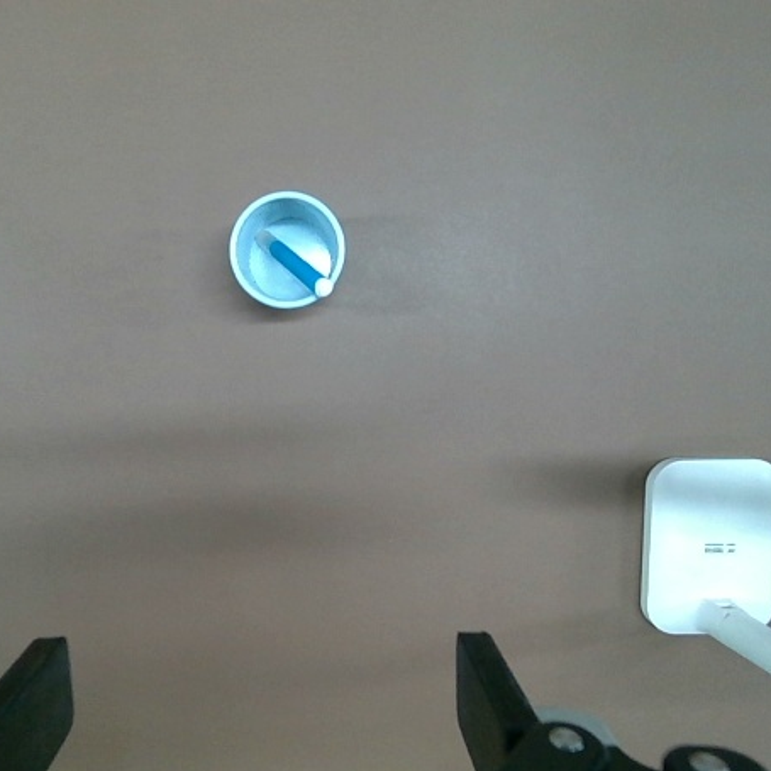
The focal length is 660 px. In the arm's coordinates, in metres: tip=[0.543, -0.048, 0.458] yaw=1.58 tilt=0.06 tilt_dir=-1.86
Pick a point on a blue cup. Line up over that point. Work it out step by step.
Blue cup: at (238, 255)
Spot straight below the gripper: (320, 425)
Error right in the picture ~ -0.062 m
Error up in the picture ~ 0.149 m
Picture right, in the arm's axes = (cos(yaw), sin(yaw)) = (cos(1.58), sin(1.58)) = (-0.009, 1.000)
Picture up, in the arm's axes = (-sin(yaw), cos(yaw)) = (-1.000, -0.009)
Move = error right * picture right + error up * picture up = -0.062 * (-0.009, 1.000) + 0.149 * (-1.000, -0.009) = (-0.148, -0.063) m
New position = tip + move = (0.543, -0.048) + (-0.148, -0.063) = (0.395, -0.111) m
Distance to move = sqrt((-0.148)**2 + (-0.063)**2) = 0.161 m
Lined up before the move (within 0.02 m)? 0.161 >= 0.02, so no
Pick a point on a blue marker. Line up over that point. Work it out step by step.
Blue marker: at (300, 266)
Spot straight below the gripper: (320, 425)
Error right in the picture ~ -0.013 m
Error up in the picture ~ 0.140 m
Picture right, in the arm's axes = (cos(yaw), sin(yaw)) = (cos(1.58), sin(1.58)) = (-0.009, 1.000)
Picture up, in the arm's axes = (-sin(yaw), cos(yaw)) = (-1.000, -0.009)
Move = error right * picture right + error up * picture up = -0.013 * (-0.009, 1.000) + 0.140 * (-1.000, -0.009) = (-0.140, -0.014) m
New position = tip + move = (0.543, -0.048) + (-0.140, -0.014) = (0.403, -0.062) m
Distance to move = sqrt((-0.140)**2 + (-0.014)**2) = 0.141 m
Lined up before the move (within 0.02 m)? 0.141 >= 0.02, so no
